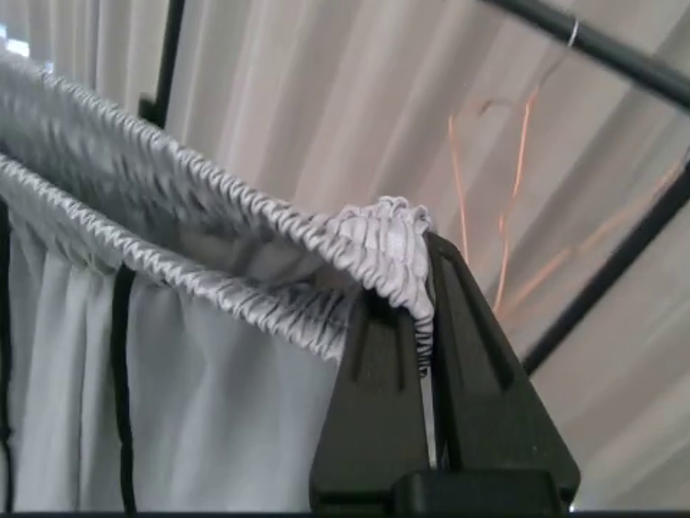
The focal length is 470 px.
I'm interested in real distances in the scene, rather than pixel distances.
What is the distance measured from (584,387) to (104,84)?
2.06 metres

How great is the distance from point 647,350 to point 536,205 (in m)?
0.44

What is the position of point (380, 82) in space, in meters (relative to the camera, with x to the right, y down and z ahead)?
(0.099, -0.488, 1.276)

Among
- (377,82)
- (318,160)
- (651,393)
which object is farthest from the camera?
(318,160)

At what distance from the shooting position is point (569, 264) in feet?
3.61

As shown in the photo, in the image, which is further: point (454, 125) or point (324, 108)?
point (324, 108)

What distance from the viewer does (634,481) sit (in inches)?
45.33

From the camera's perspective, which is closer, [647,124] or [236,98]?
[647,124]

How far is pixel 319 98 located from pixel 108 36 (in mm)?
990

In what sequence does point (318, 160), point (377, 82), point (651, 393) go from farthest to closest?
point (318, 160)
point (377, 82)
point (651, 393)

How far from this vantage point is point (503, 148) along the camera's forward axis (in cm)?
112.7

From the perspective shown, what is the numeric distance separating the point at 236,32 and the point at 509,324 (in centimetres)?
126.6

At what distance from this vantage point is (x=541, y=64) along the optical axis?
1.01 metres

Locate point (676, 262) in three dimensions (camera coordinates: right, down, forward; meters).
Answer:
(0.737, 0.008, 0.975)

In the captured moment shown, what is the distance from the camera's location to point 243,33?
152.2 cm

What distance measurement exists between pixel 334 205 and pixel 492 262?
539mm

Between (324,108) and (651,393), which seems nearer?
(651,393)

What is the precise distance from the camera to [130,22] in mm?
1745

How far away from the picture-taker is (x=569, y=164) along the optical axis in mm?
1032

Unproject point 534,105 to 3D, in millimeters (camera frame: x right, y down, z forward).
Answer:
(442, -358, 1052)

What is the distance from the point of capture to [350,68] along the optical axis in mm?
1318

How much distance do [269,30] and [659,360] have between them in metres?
1.40

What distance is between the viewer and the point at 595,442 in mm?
1218
